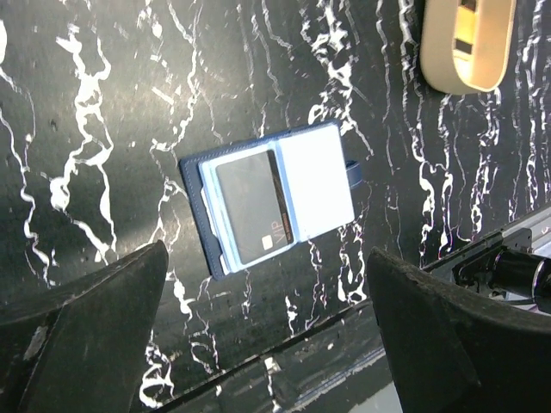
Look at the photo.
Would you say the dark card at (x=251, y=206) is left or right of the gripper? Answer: Relative to the gripper, the dark card at (x=251, y=206) is on the left.
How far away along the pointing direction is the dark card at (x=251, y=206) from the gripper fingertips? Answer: The dark card at (x=251, y=206) lies ahead of the gripper tips, along the gripper axis, by 0.10m.
